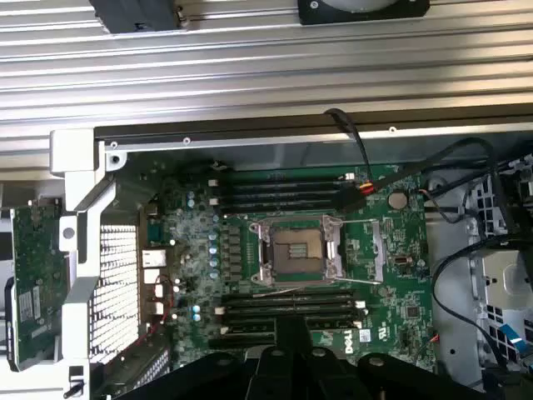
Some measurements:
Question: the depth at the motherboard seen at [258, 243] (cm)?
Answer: 36.2 centimeters

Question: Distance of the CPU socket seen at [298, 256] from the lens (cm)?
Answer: 35.9 centimeters

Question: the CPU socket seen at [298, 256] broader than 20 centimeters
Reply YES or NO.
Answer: NO

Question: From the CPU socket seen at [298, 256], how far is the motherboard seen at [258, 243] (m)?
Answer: 0.046 meters

